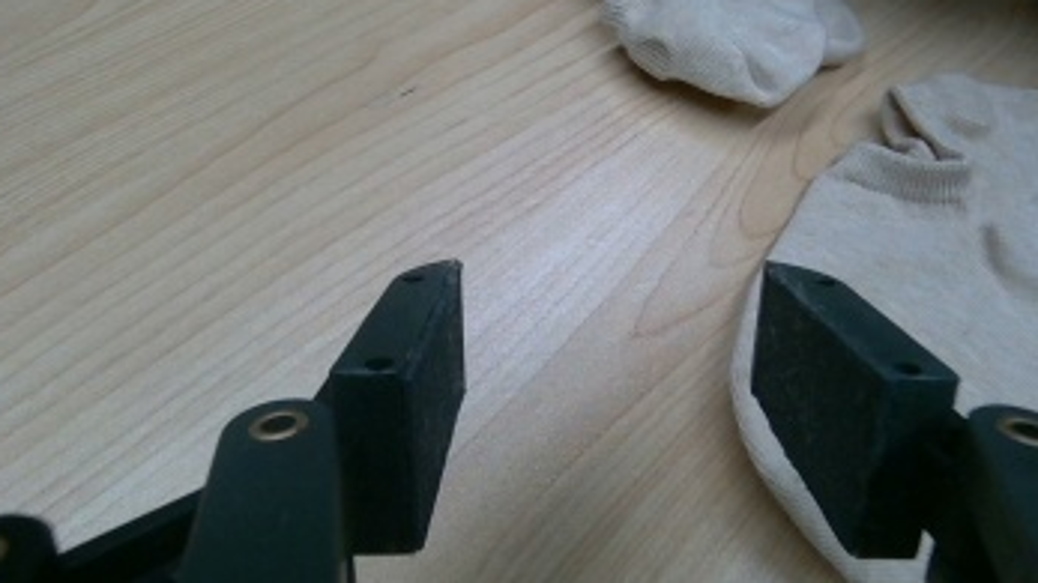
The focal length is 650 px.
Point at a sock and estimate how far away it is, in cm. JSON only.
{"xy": [725, 16], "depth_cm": 21.2}
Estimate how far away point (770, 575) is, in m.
0.131
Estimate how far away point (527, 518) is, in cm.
13.5
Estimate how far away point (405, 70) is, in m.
0.212
